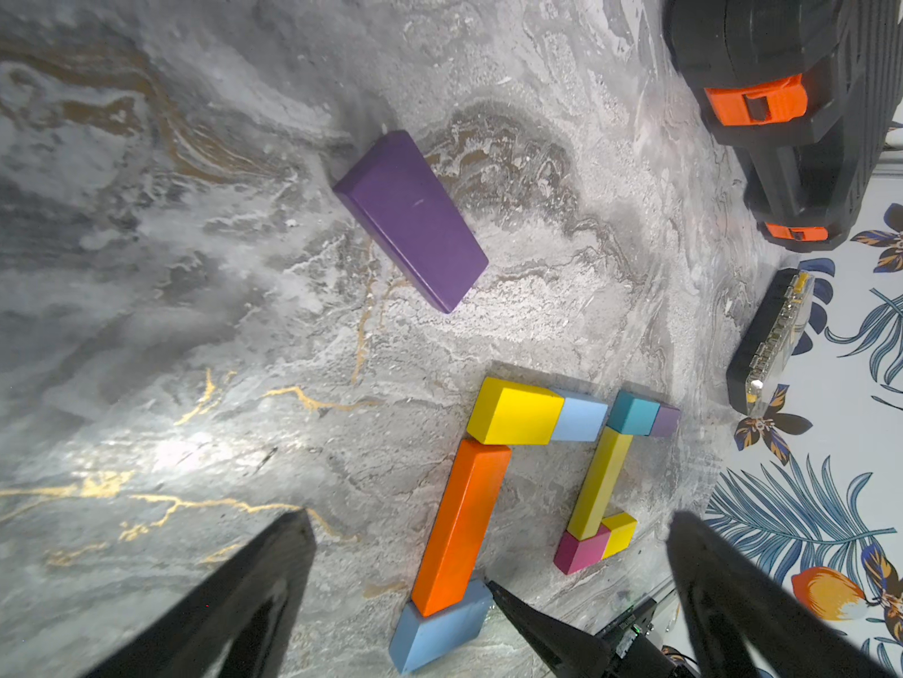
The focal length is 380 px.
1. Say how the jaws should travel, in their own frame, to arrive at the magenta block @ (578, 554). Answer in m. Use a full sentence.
The hand-frame displacement from the fingertips to the magenta block @ (578, 554) is 0.074 m right, 0.215 m down and 0.137 m forward.
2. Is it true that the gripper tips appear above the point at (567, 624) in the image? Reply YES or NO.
YES.
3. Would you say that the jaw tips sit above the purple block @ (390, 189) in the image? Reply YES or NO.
NO.
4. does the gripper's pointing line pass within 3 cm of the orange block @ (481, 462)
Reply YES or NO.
NO
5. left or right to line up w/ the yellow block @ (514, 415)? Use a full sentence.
Aligning the TCP with the yellow block @ (514, 415) requires a shift to the right.
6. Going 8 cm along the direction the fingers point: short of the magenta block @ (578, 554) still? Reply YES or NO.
YES
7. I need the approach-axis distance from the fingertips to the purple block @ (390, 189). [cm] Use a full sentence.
Projected onto the approach axis, the distance from the fingertips to the purple block @ (390, 189) comes to 6.9 cm.
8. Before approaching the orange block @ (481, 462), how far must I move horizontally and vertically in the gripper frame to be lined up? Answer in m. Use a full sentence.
The alignment correction needed for the orange block @ (481, 462) in the gripper frame is 0.004 m left and 0.062 m down.
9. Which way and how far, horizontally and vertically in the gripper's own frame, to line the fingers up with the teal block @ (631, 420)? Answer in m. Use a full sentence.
Aligning the claw with the teal block @ (631, 420) in the gripper's own frame takes 0.117 m right and 0.120 m down.
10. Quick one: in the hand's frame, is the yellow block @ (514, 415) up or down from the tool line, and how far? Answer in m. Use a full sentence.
The up/down offset of the yellow block @ (514, 415) from the tool axis, in the gripper's frame, is 0.046 m down.
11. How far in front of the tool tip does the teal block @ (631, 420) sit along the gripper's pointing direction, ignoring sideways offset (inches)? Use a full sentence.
Counting only the direction the gripper points, the teal block @ (631, 420) is ahead of the jaw tips by 7.1 in.
